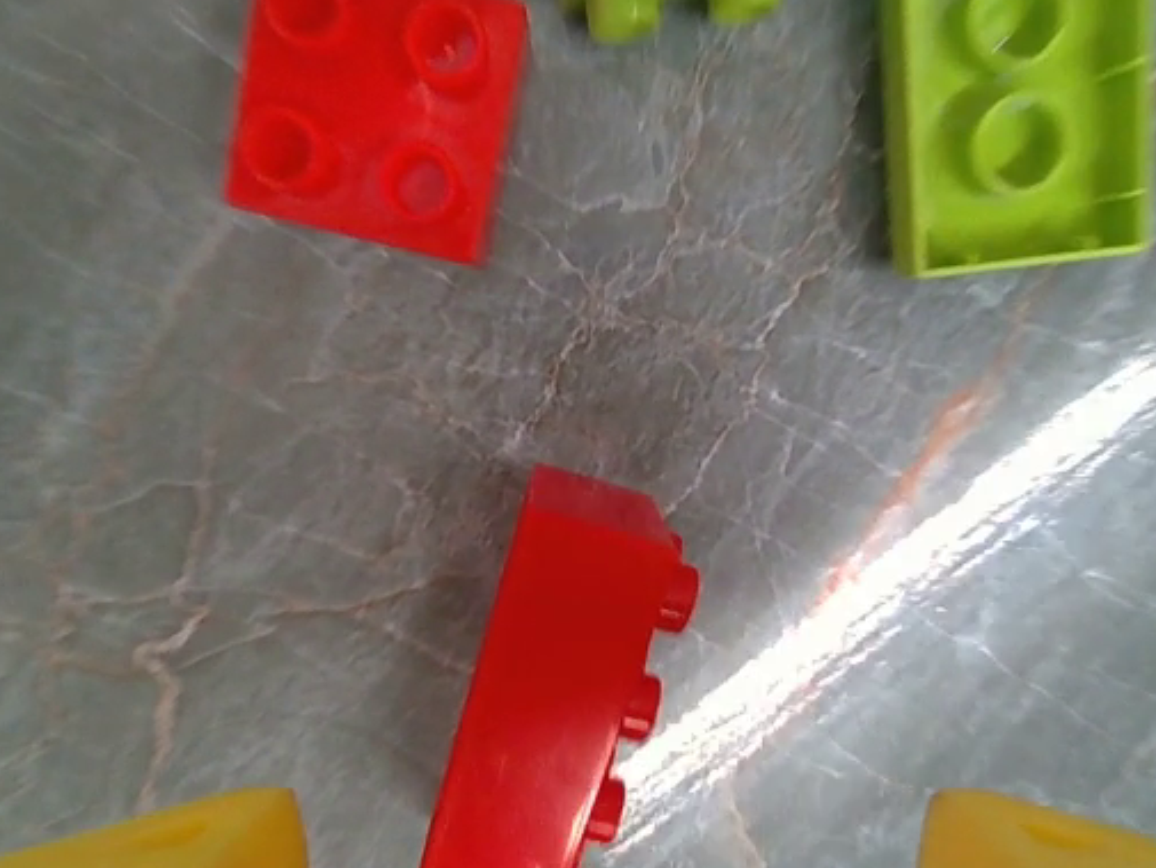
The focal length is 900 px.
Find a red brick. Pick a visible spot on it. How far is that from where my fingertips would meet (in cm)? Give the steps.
Where the fingertips would meet: pixel (609, 830), depth ≈ 9.4 cm
Red brick: pixel (545, 724), depth ≈ 11.3 cm
Forward = object depth - fingertip depth = 11.3 - 9.4 = 1.9 cm
Right of the fingertips ≈ -0.8 cm
Down from the fingertips ≈ -0.6 cm
Straight-line distance = √(forward² + right² + down²) = √(1.9² + (-0.8)² + (-0.6)²) = 2.1 cm
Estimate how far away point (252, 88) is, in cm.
10.6
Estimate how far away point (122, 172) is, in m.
0.126
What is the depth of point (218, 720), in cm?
14.4
